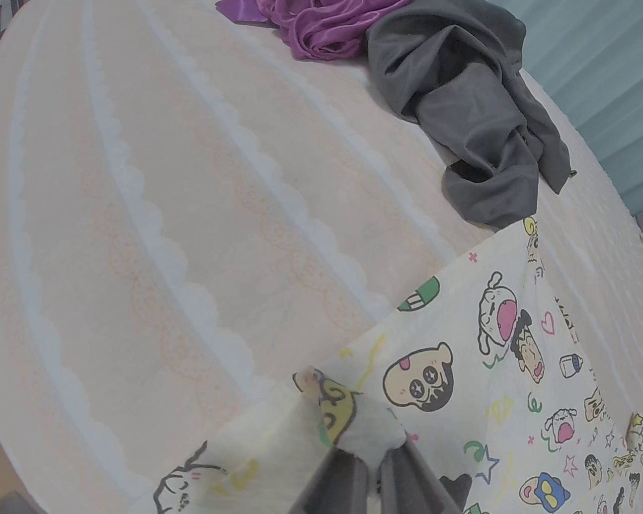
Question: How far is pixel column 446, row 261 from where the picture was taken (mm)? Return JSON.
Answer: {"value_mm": 170}

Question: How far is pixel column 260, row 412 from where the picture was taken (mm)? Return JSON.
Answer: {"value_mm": 102}

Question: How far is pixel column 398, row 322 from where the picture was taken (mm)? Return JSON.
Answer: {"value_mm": 136}

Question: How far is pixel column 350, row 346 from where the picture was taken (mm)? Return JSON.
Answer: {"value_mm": 126}

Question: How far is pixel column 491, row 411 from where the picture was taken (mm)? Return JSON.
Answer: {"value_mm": 125}

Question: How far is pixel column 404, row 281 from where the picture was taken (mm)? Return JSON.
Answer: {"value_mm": 155}

